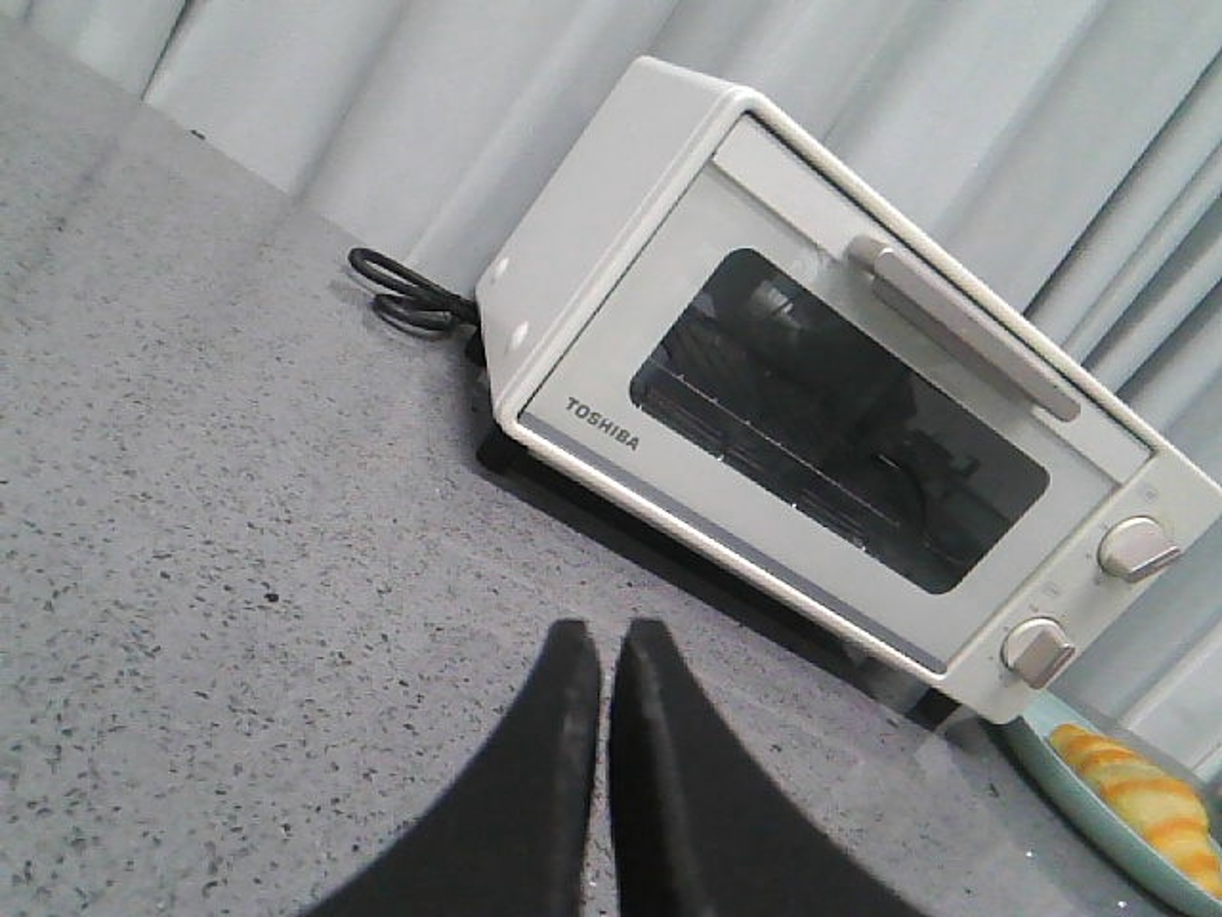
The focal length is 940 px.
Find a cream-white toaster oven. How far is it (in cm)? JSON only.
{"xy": [760, 285], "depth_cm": 41.3}
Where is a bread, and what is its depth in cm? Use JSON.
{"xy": [1156, 803], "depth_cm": 60.1}
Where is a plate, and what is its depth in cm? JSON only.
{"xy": [1051, 711], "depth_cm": 72.5}
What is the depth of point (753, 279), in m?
0.412
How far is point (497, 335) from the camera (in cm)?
48.7
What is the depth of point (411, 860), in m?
0.066
